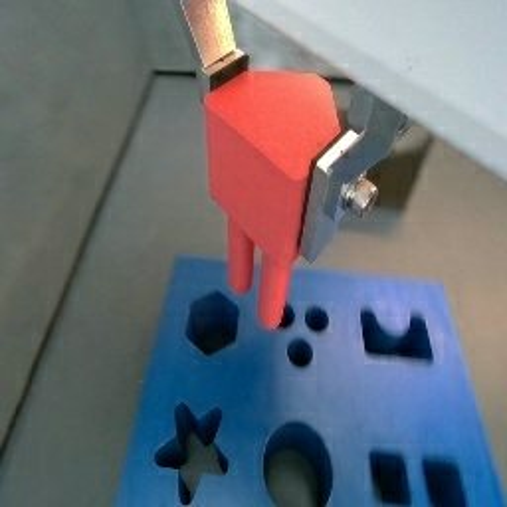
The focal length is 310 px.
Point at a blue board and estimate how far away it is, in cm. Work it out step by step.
Position in the image: (365, 377)
Opposite edges: (147, 382), (468, 382)
Size in pixels = 468 - 147 = 321 px
Physical size ≈ 22.7 cm
Depth = focal length * physical size / size in pixels = 310 * 22.7 / 321 = 21.9 cm
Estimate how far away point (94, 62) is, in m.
0.418
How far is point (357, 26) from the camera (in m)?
0.076
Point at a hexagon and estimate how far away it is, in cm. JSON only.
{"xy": [212, 325], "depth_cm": 27.7}
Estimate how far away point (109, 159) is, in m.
0.397
